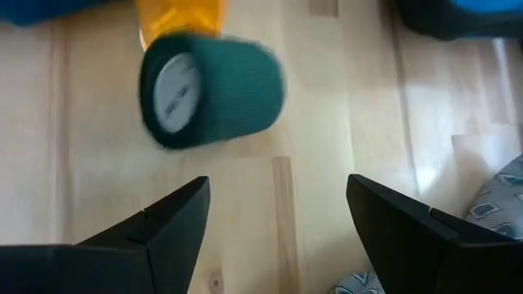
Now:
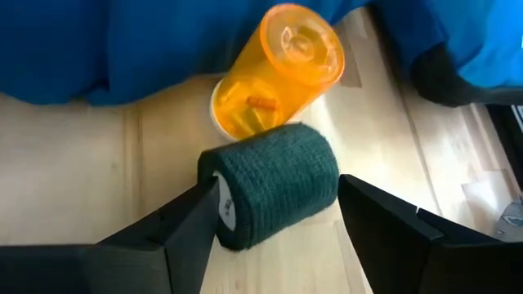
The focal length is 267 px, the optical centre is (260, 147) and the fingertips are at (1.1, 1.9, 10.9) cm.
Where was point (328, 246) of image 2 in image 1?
[262, 182]
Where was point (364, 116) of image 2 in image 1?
[337, 51]
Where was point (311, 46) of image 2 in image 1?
out of view
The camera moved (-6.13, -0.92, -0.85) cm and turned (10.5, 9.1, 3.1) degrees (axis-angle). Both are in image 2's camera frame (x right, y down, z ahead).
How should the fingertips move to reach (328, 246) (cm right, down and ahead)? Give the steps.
Match in image 1: (262, 182)
Lens distortion: small
With the camera's turn undone = (262, 182) rotated by (-10.5, -9.1, -3.1) degrees = (222, 235)
Disparity in x = 222 - 328 = -106 px
Pixels from centre = 222 - 260 = -38 px
Depth = (focal length * move right - pixels from centre * move ahead) / disparity = (267 * (-6.13) - (-38) * (-0.85)) / (-106) = (-1636.71 - 32.3) / (-106) = -1669.01 / (-106) = 15.7 cm
Right of the camera = (x - centre x) * depth / focal length = (328 - 260) * 15.7 / 267 = 4.0 cm
Down from the camera = (y - centre y) * depth / focal length = (246 - 147) * 15.7 / 267 = 5.8 cm
Offset = (right, down, depth) - fingertips = (4.0, 5.8, 15.7) - (1.1, 1.9, 10.9) = (2.9, 3.9, 4.8) cm
Is that point where the fingertips would close? no
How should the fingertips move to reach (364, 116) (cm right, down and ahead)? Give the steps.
Match in image 1: (337, 51)
Lens distortion: small
With the camera's turn undone = (337, 51) rotated by (-10.5, -9.1, -3.1) degrees = (287, 103)
Disparity in x = 287 - 364 = -77 px
Pixels from centre = 287 - 260 = 27 px
Depth = (focal length * move right - pixels from centre * move ahead) / disparity = (267 * (-6.13) - 27 * (-0.85)) / (-77) = (-1636.71 - (-22.95)) / (-77) = -1613.76 / (-77) = 21.0 cm
Right of the camera = (x - centre x) * depth / focal length = (364 - 260) * 21.0 / 267 = 8.2 cm
Down from the camera = (y - centre y) * depth / focal length = (116 - 147) * 21.0 / 267 = -2.4 cm
Offset = (right, down, depth) - fingertips = (8.2, -2.4, 21.0) - (1.1, 1.9, 10.9) = (7.1, -4.3, 10.1) cm
Is that point where the fingertips would close? no
